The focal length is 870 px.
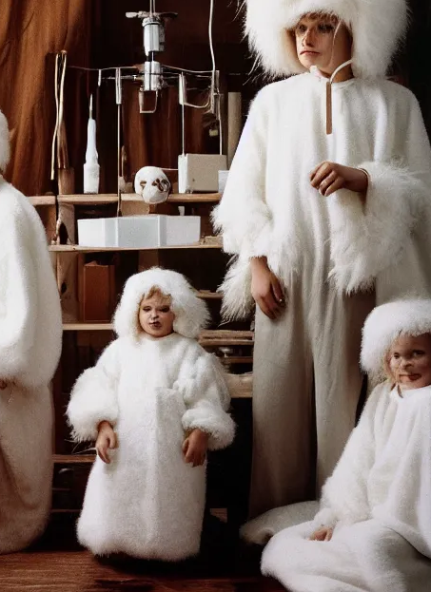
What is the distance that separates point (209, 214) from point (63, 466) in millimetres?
750

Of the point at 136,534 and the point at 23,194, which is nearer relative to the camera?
the point at 136,534

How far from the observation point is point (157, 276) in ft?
6.44

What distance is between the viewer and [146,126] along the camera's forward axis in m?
2.18

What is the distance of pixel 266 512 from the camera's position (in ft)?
6.34

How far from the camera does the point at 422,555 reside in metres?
1.60

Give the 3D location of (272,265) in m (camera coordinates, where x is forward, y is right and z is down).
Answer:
(1.89, 0.12, -0.07)

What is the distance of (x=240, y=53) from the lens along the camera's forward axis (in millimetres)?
2115

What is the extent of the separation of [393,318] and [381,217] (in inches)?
9.3

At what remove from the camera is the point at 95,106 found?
2.20 meters

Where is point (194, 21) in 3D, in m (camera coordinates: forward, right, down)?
(2.10, -0.05, -0.66)

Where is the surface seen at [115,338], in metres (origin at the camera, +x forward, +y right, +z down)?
(2.27, -0.26, 0.11)

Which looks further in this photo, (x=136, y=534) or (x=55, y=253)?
(x=55, y=253)

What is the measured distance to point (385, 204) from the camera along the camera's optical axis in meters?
1.81

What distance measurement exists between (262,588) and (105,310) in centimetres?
84

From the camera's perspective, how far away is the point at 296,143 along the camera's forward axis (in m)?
1.90

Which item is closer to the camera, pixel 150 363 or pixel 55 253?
pixel 150 363

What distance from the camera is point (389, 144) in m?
1.86

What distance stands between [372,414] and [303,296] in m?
0.30

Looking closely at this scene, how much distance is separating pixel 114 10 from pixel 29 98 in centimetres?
32

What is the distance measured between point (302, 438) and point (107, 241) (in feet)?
2.20
